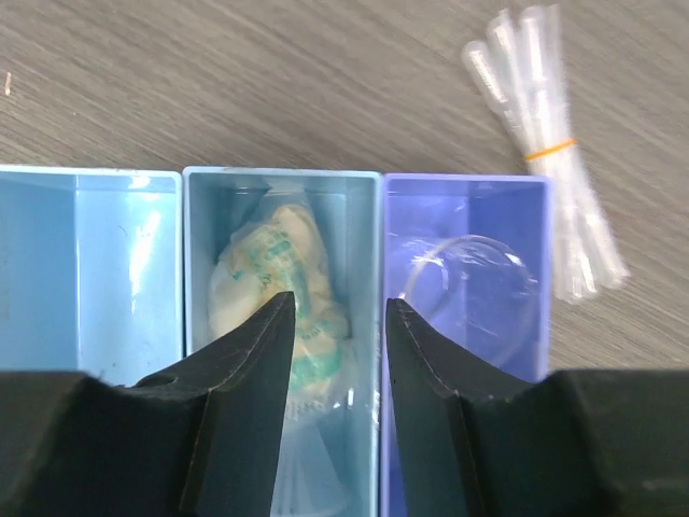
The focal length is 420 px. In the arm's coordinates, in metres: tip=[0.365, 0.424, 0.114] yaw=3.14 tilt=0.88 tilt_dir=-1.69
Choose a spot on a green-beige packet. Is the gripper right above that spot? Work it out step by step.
Green-beige packet: pixel (271, 277)
Going straight down, the gripper lands at: (323, 293)
Error right in the picture ≈ -0.025 m
Error up in the picture ≈ 0.008 m
Picture right, in the arm's axes = (cos(yaw), sin(yaw)) = (cos(3.14), sin(3.14)) = (-1.000, 0.002)
Picture up, in the arm's axes = (-sin(yaw), cos(yaw)) = (-0.002, -1.000)
Move = error right * picture right + error up * picture up = -0.025 * (-1.000, 0.002) + 0.008 * (-0.002, -1.000) = (0.025, -0.008) m
Target = tip + move = (0.365, 0.424) + (0.025, -0.008) = (0.390, 0.416) m
Distance to move = sqrt(0.025^2 + (-0.008)^2) = 0.026 m
Lined up (within 0.02 m)? 0.026 >= 0.02, so no
